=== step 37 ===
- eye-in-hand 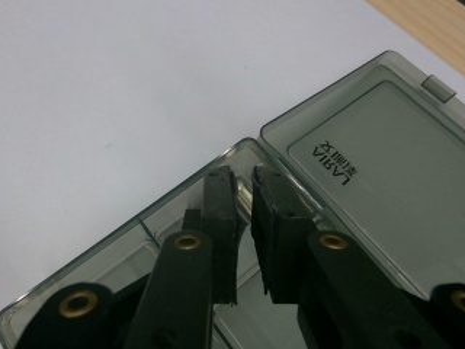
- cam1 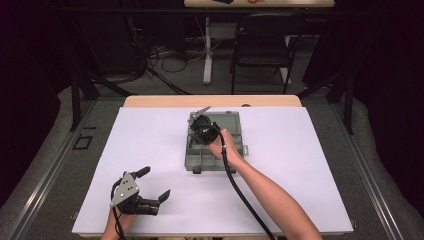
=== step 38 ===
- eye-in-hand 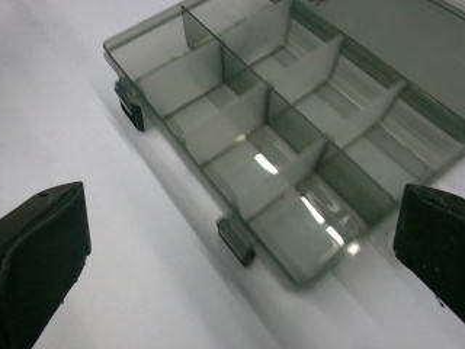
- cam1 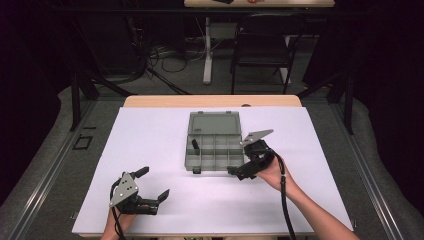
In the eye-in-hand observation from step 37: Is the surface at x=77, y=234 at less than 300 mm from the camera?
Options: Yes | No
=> Yes
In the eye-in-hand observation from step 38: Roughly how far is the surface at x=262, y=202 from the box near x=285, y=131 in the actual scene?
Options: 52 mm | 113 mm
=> 52 mm
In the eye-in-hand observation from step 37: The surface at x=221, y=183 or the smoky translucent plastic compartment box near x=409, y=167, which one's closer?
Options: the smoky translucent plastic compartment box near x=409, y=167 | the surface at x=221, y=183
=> the surface at x=221, y=183
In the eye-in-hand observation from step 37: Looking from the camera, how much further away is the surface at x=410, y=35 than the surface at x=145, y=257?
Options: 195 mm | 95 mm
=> 95 mm
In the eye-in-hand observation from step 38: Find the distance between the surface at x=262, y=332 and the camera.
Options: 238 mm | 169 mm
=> 169 mm
